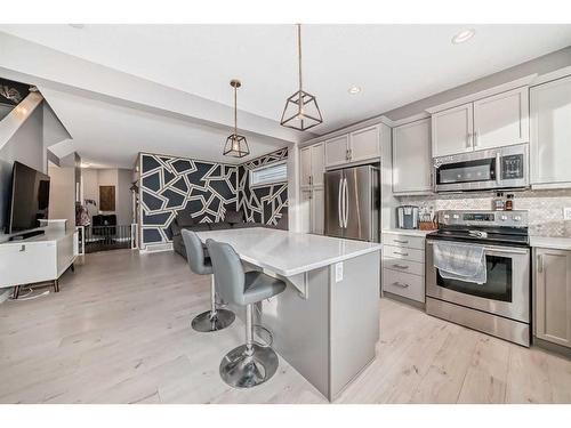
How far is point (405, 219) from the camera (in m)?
2.97
